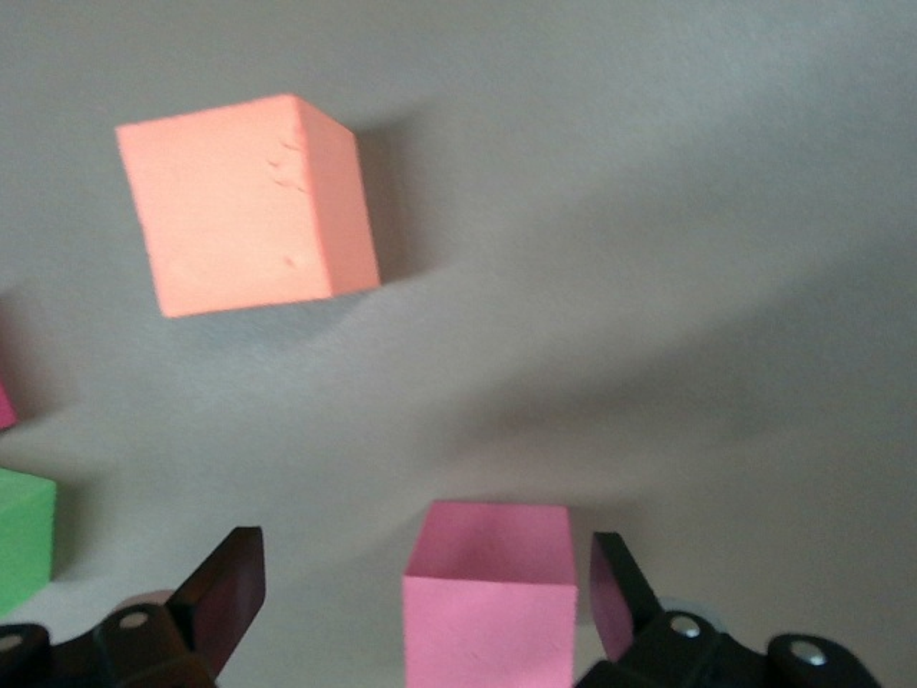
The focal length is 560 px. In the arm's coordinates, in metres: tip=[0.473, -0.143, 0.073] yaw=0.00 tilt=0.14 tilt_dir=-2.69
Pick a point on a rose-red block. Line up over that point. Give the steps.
Rose-red block: at (495, 589)
Spot straight below the gripper: (463, 464)
Error right in the image ≈ 0.018 m
Error up in the image ≈ -0.023 m
Image right, in the arm's axes = (cos(yaw), sin(yaw)) = (cos(0.00), sin(0.00)) = (1.000, 0.000)
Image up, in the arm's axes = (-sin(yaw), cos(yaw)) = (0.000, 1.000)
Move = error right × image right + error up × image up = 0.018 × (1.000, 0.000) + (-0.023) × (0.000, 1.000) = (0.018, -0.023) m
Target = tip + move = (0.473, -0.143) + (0.018, -0.023) = (0.491, -0.166) m
Distance to move = √(0.018² + (-0.023)²) = 0.029 m
Lined up before moving (within 0.02 m)? 0.029 ≥ 0.02, so no
